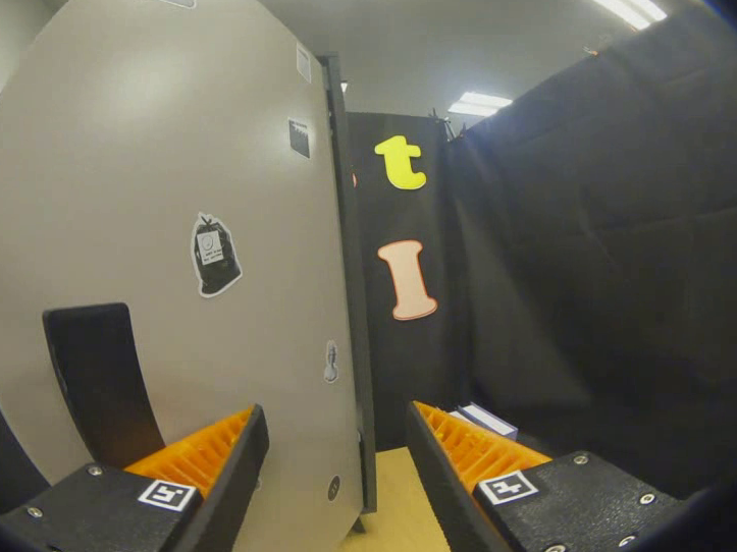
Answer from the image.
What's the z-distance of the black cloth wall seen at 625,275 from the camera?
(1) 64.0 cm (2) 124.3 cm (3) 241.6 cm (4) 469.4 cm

1

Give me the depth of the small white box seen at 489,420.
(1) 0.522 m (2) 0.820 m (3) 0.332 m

1

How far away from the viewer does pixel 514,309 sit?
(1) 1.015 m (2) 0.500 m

1

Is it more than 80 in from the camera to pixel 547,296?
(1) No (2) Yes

1

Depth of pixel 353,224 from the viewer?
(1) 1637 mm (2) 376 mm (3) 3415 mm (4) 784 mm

2

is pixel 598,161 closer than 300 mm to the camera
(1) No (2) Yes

1

